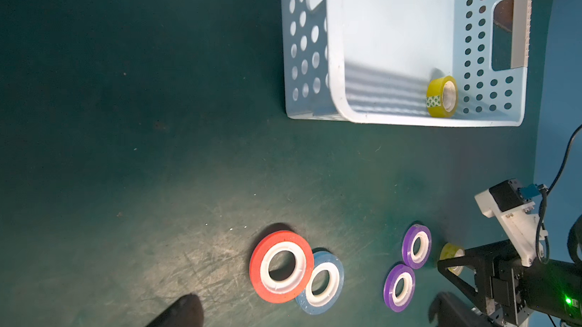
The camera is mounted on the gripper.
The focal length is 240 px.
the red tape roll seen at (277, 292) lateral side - left
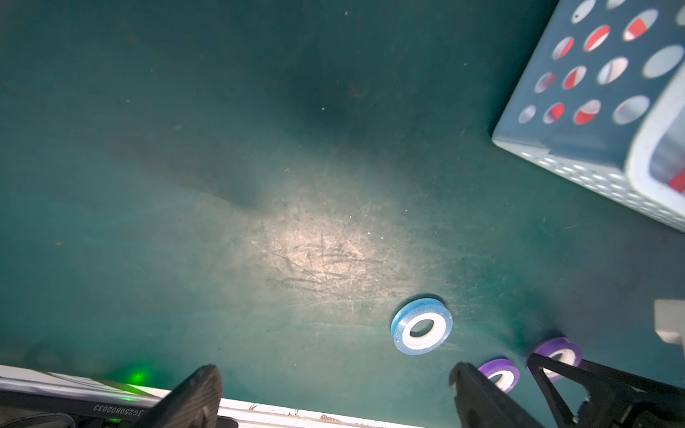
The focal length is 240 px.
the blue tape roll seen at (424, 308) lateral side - right
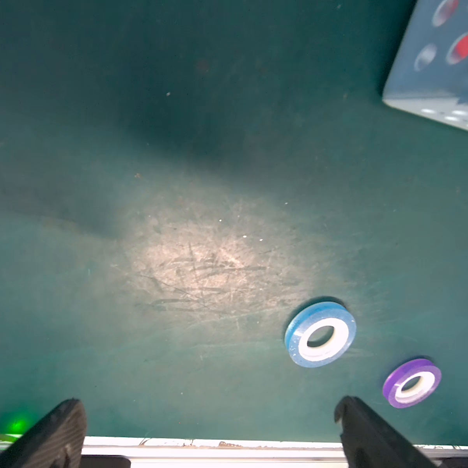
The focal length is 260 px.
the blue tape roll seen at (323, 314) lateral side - right
